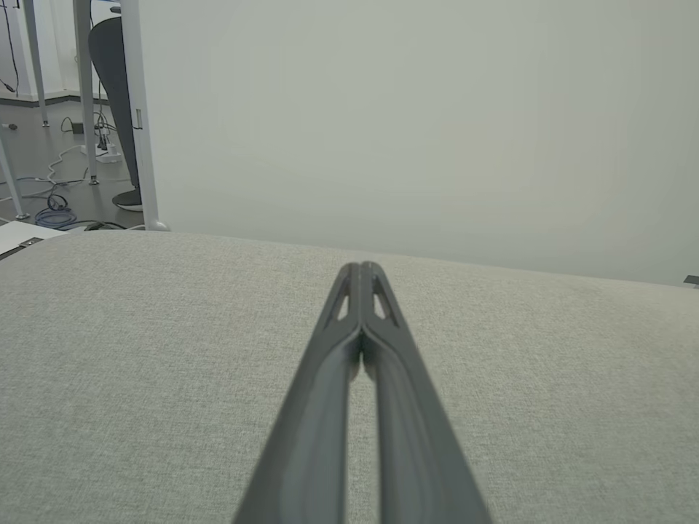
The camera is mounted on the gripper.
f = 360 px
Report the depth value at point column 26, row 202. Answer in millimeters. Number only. 1226
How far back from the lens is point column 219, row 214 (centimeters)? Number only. 70.2
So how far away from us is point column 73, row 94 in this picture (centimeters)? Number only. 266.0
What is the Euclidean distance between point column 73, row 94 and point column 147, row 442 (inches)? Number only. 137.8
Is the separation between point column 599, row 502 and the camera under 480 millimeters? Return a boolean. true
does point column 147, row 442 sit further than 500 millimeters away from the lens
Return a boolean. false
